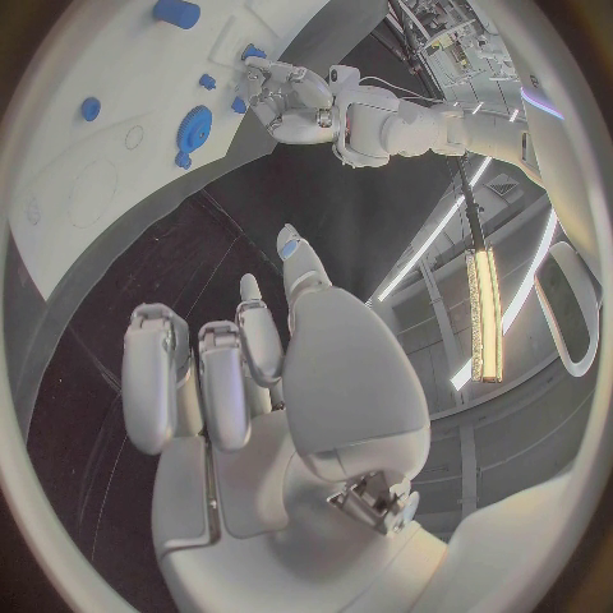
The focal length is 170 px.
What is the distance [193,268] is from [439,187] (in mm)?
1797

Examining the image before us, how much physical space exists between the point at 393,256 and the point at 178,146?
146.6 cm

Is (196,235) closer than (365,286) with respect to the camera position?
Yes

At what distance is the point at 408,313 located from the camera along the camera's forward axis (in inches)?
97.58

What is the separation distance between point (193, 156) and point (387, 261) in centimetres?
140.8

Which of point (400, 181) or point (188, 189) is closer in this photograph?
point (188, 189)

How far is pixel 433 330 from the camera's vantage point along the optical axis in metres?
2.247

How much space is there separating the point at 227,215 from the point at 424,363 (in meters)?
2.956

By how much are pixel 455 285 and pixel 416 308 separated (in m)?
0.782

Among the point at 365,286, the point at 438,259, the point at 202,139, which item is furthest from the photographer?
the point at 438,259

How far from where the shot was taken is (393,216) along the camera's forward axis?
3.610 ft

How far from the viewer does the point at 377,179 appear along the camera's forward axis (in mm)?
940

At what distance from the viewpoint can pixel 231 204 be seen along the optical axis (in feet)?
2.520

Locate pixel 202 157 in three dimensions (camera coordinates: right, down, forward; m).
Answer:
(-0.187, -0.225, 0.249)

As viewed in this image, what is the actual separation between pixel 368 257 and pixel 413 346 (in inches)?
74.79

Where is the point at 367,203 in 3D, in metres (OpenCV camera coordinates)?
(0.442, -0.545, 1.021)

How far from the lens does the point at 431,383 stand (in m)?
2.089

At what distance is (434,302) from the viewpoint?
206.2cm

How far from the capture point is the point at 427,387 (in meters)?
2.107

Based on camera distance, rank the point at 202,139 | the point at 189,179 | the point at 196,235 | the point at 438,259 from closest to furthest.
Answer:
the point at 202,139, the point at 189,179, the point at 196,235, the point at 438,259

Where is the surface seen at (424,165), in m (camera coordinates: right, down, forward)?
(0.910, -0.828, 0.911)

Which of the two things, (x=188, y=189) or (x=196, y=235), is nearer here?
(x=188, y=189)

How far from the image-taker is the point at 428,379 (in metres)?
2.134
